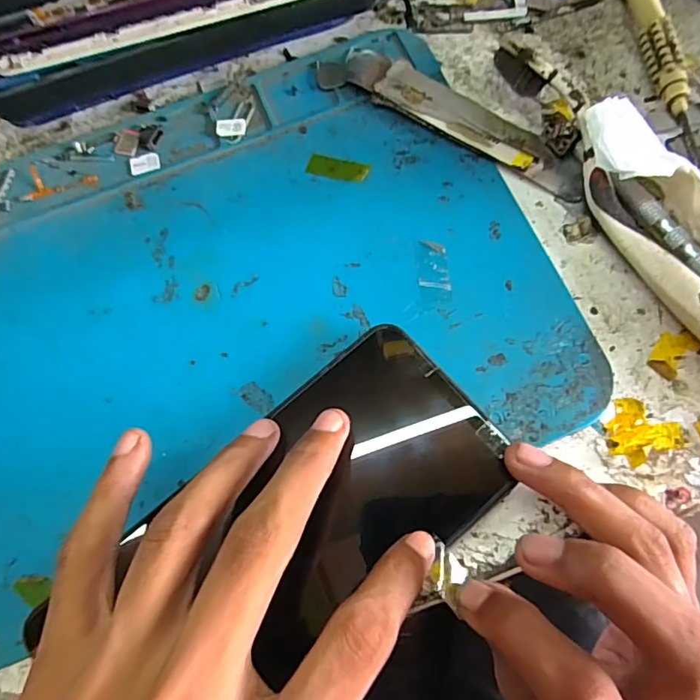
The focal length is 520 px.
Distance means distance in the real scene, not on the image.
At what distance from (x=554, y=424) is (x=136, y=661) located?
145mm

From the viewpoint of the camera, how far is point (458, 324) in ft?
0.644

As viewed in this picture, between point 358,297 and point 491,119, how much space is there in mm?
97

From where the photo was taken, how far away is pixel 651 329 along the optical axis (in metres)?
0.192

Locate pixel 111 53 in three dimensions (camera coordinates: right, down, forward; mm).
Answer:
(-93, -115, 217)

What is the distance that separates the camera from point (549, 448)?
18.0 cm

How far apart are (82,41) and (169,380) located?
13.4cm

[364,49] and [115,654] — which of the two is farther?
[364,49]

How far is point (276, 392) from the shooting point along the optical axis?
0.638 feet

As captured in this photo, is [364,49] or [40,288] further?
[364,49]

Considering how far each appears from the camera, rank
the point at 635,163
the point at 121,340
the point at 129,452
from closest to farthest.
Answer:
1. the point at 129,452
2. the point at 635,163
3. the point at 121,340

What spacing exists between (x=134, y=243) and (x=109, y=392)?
2.45 inches

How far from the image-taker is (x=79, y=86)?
9.13 inches

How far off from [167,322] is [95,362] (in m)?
0.031

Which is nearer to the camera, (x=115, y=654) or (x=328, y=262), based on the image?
(x=115, y=654)

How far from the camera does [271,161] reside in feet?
0.753

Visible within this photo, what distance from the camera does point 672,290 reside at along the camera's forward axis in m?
0.184

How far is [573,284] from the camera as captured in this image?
20.1cm

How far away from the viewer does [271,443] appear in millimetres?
166

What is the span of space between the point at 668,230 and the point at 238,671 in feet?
0.674

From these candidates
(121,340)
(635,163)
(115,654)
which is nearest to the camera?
(115,654)

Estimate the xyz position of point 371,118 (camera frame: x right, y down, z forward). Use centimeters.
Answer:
(1.0, -9.9, 23.3)

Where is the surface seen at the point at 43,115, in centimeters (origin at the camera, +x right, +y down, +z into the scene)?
(-13.4, -10.2, 24.3)
